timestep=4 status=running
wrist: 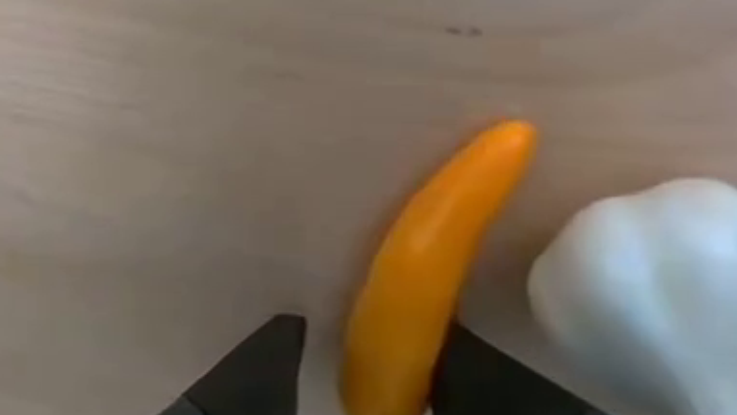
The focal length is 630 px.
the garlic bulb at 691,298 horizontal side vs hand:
right
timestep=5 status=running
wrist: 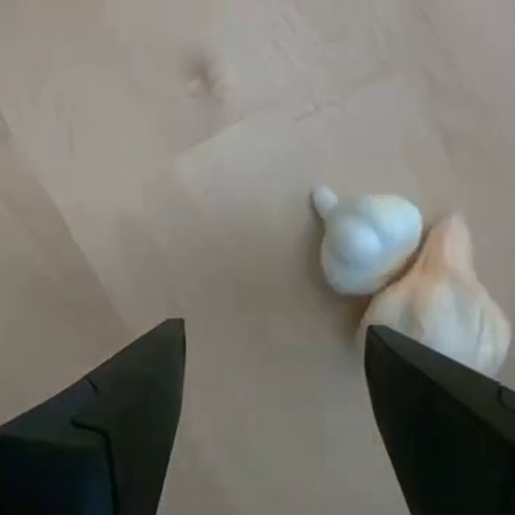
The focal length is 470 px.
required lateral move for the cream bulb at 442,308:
right
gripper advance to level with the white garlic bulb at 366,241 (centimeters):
4
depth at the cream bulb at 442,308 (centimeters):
14
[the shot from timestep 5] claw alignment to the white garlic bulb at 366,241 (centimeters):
3 to the right and 1 up
